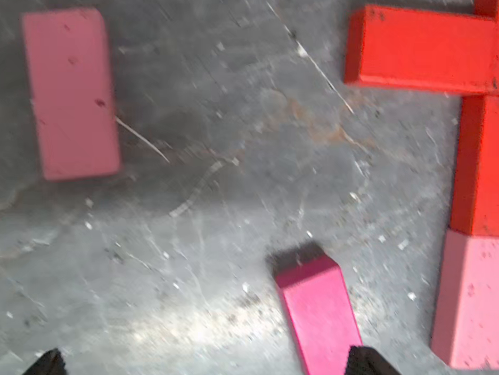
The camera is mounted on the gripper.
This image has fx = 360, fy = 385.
What does the light pink block at pixel (70, 92) measure across in centimeters? 3.1 cm
What's the camera depth reading for the light pink block at pixel (70, 92) in centimeters? 13.9 cm
